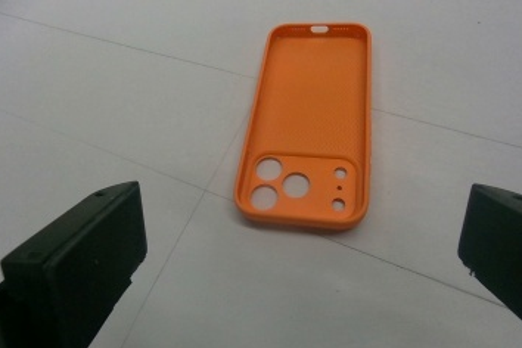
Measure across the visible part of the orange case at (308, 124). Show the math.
Real span ≈ 7.8 cm
Endpoints: (249, 121), (368, 128)
Span in the image = √((368 − 249)² + (128 − 121)²) = 119 px
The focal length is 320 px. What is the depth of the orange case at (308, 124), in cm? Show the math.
Distance = focal length × real span / span in the image = 320 × 7.8 / 119 = 21.0 cm
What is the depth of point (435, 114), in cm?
20.2
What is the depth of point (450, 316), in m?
0.155
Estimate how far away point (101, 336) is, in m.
0.174
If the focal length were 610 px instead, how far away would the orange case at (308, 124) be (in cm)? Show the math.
Distance = focal length × real span / span in the image = 610 × 7.8 / 119 = 40.0 cm
